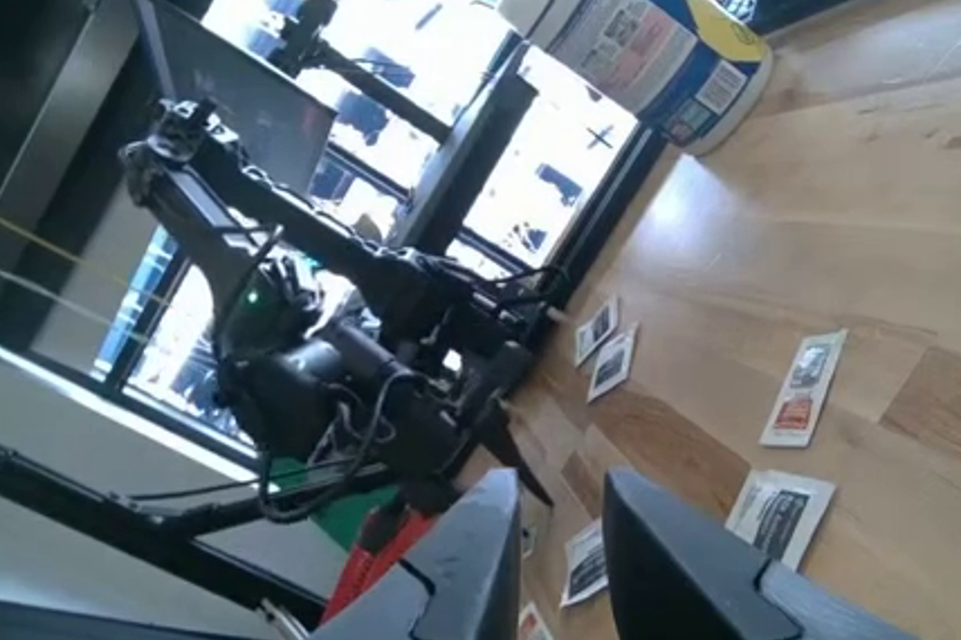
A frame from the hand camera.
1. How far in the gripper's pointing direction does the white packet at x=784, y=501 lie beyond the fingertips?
7.2 inches
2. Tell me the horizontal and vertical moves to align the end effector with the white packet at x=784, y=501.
right: 4.4 inches, down: 4.3 inches
